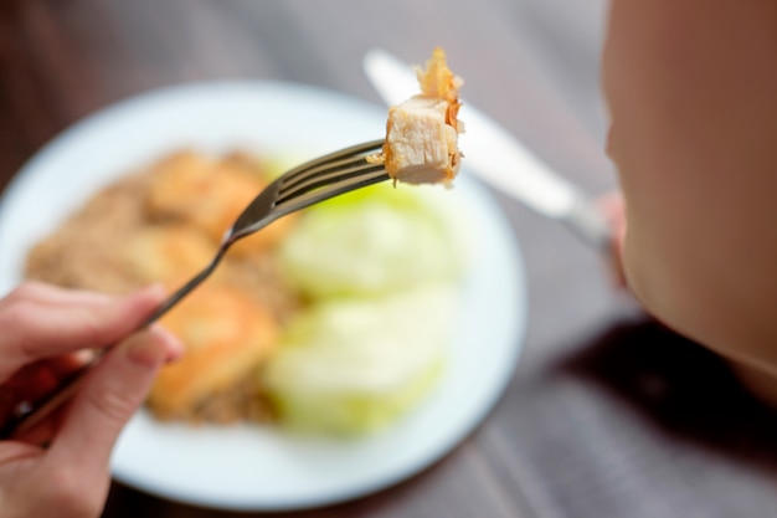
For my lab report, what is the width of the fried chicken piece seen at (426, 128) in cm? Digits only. 2.0
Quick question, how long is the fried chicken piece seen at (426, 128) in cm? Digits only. 3.8
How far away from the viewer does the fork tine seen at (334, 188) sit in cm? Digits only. 36.5
